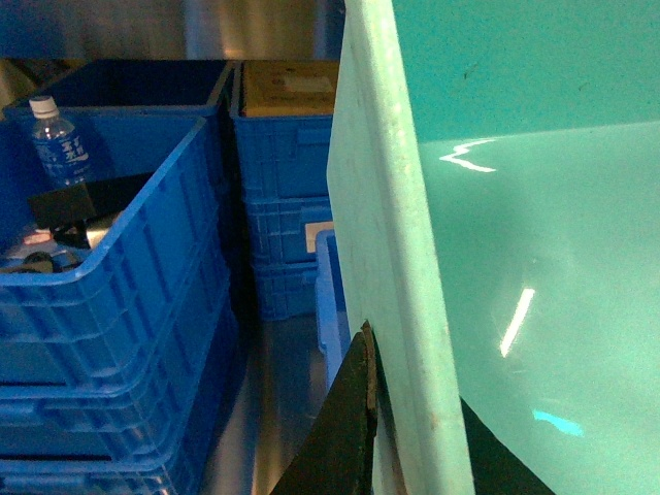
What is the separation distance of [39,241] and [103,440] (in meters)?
0.370

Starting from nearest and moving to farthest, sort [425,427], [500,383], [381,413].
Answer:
[425,427] < [381,413] < [500,383]

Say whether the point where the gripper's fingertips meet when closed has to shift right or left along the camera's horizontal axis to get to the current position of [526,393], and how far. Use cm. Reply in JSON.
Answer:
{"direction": "right", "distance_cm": 5.7}

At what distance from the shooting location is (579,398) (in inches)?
5.82

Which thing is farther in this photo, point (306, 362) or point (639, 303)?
point (306, 362)

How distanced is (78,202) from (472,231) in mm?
583

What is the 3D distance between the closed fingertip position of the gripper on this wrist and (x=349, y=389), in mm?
23

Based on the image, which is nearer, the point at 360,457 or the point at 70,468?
the point at 360,457

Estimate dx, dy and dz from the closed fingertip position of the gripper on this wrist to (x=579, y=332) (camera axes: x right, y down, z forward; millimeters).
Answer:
(80, 5, 55)

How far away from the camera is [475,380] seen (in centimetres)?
14.7

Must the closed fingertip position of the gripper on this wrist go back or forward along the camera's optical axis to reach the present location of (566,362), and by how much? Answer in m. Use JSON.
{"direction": "forward", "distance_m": 0.051}

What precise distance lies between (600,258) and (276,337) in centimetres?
81.2

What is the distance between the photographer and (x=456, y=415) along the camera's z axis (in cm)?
6.1

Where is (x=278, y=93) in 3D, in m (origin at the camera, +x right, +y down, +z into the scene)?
(-0.116, -0.317, 0.804)

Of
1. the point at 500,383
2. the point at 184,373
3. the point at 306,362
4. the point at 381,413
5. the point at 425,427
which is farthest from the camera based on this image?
the point at 306,362

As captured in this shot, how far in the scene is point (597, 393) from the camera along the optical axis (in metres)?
0.149

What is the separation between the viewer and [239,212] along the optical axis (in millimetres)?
919

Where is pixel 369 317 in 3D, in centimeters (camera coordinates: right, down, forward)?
(0.7, 1.4, 10.2)

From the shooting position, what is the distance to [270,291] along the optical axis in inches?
36.74

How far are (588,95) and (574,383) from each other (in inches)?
4.21

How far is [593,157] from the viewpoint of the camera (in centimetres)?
16.9

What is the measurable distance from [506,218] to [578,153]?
0.043 metres

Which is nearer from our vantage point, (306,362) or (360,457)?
(360,457)

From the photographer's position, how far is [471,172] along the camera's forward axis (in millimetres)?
162

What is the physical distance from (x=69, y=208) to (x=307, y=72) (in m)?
0.594

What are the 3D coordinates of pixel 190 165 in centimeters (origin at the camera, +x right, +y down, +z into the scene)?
(-21.9, -13.6, 61.5)

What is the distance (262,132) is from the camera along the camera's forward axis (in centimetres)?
70.1
